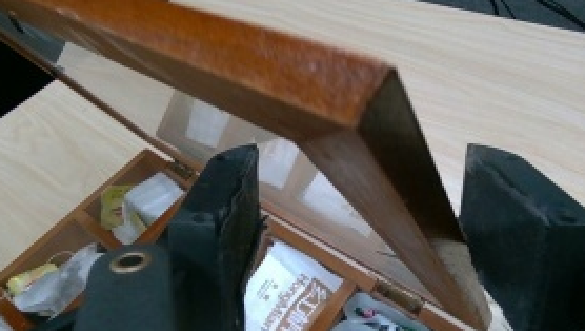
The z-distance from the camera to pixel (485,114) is 35.7 centimetres.
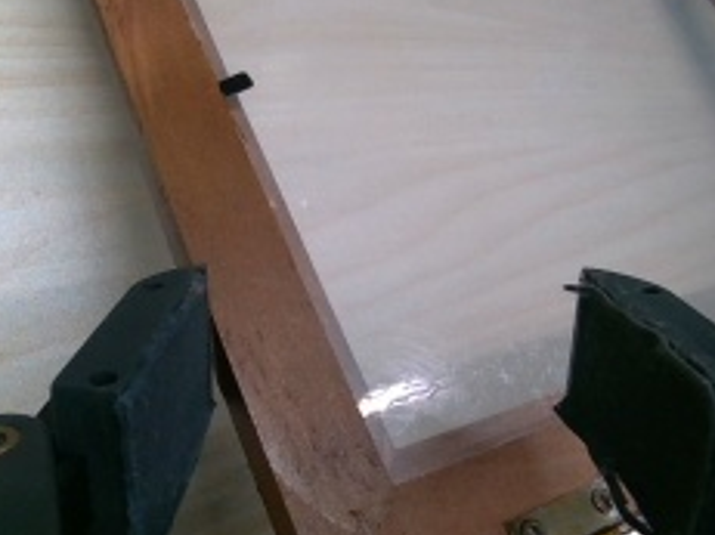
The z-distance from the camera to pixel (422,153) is 18.9 centimetres.
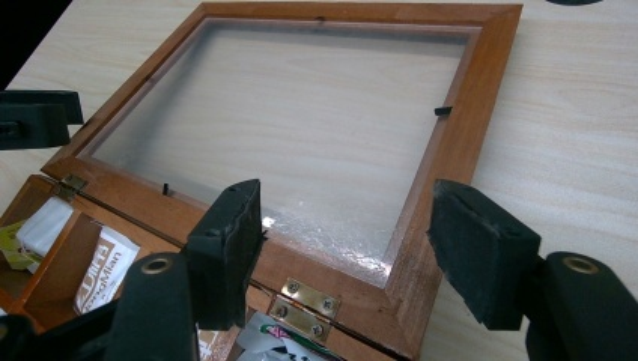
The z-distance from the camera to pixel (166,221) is 16.5 centimetres.
